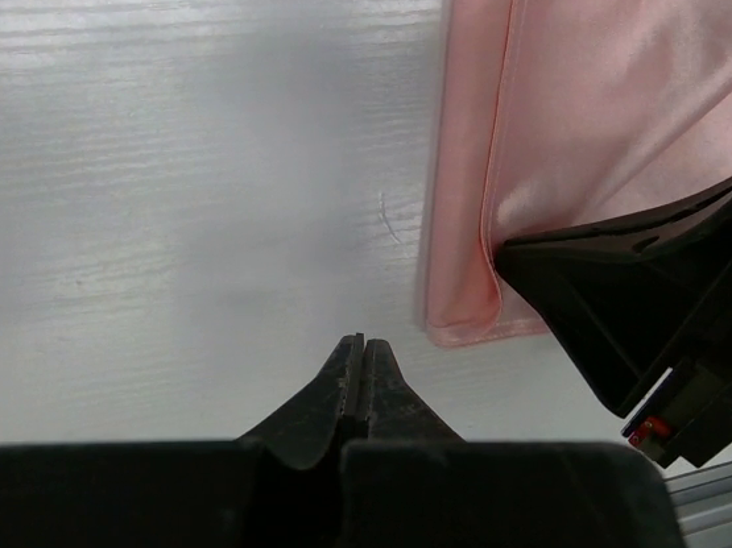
<question>Can you estimate how far the spot at pixel column 434, row 387 is from the spot at pixel column 396, row 264 in inches?</question>
<answer>Around 2.6 in</answer>
<question>is the spot at pixel column 482, row 434 more distant from the lens than the spot at pixel column 236, row 506
(yes/no)</question>
<answer>Yes</answer>
<question>Could you figure out which of the spot at pixel column 499, row 266 and the spot at pixel column 197, row 17 is farther away?</question>
<answer>The spot at pixel column 499, row 266</answer>
<question>Please tell me the depth of the spot at pixel column 434, row 387 as seen from the camera. Use inches.</question>
<answer>Around 9.5 in</answer>
<question>For this image, determine the depth of the spot at pixel column 23, row 399. Use inches.</question>
<answer>Around 7.8 in</answer>
